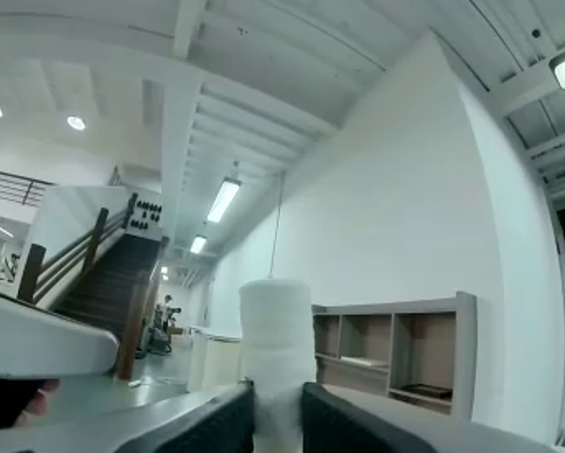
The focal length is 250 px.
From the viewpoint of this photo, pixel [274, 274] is 90 inches away.
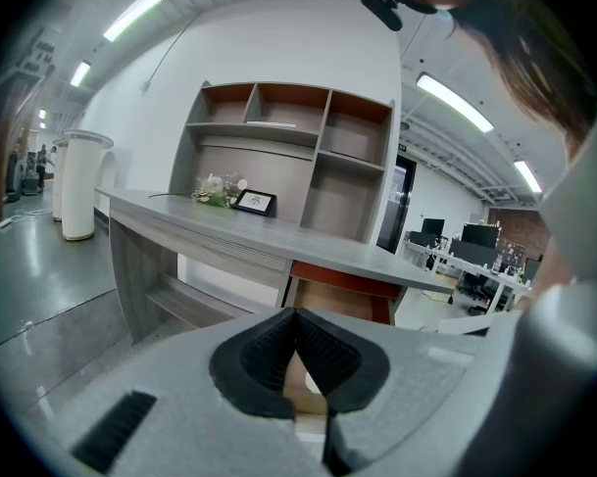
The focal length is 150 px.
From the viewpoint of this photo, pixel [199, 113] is 20 inches away.
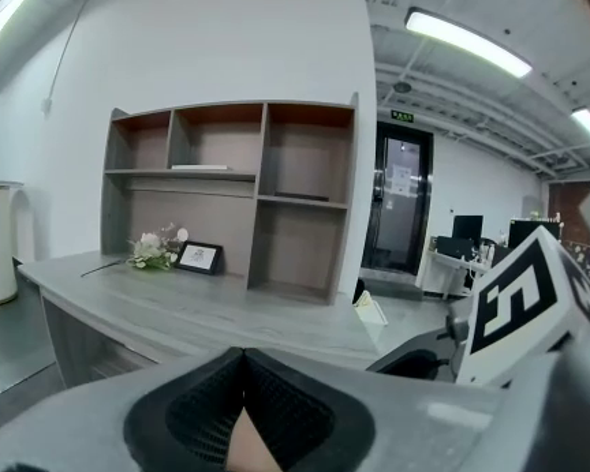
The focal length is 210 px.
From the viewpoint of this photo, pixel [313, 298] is 24 inches away.
